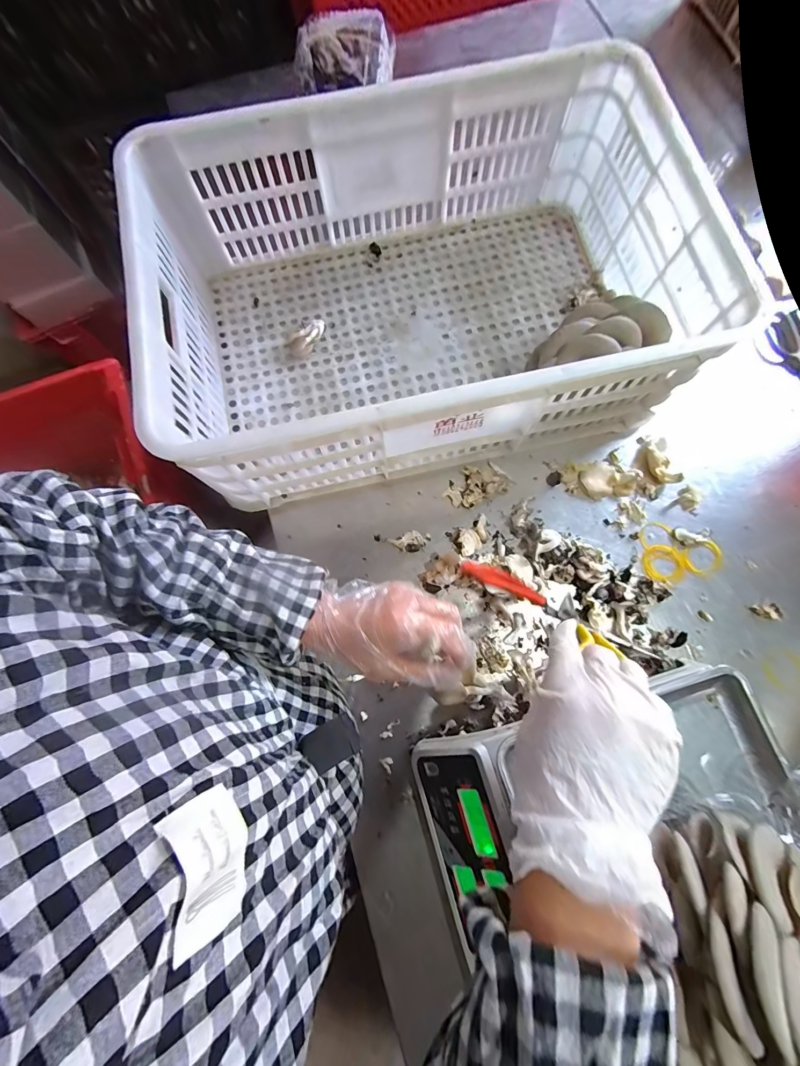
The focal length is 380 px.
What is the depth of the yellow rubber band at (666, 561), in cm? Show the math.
Edges: (640, 564), (683, 564)
Actual span ≈ 5.4 cm
Apparent span = 683 - 640 = 43 px
Depth = focal length · actual span / apparent span = 380 · 5.4 / 43 = 47.7 cm
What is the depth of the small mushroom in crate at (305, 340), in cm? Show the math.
Edges: (287, 352), (325, 324)
Actual span ≈ 6.7 cm
Apparent span = √((325 - 287)² + (352 - 324)²) = 47 px
Depth = focal length · actual span / apparent span = 380 · 6.7 / 47 = 54.2 cm
